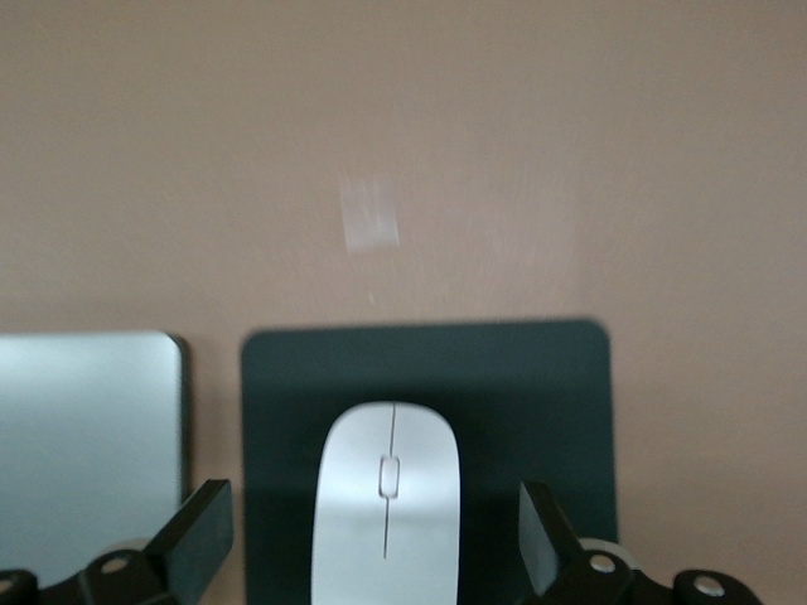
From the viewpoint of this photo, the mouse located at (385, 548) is 0.177 meters away.
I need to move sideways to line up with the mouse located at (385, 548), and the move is 0.002 meters right.
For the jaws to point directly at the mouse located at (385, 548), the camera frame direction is down.
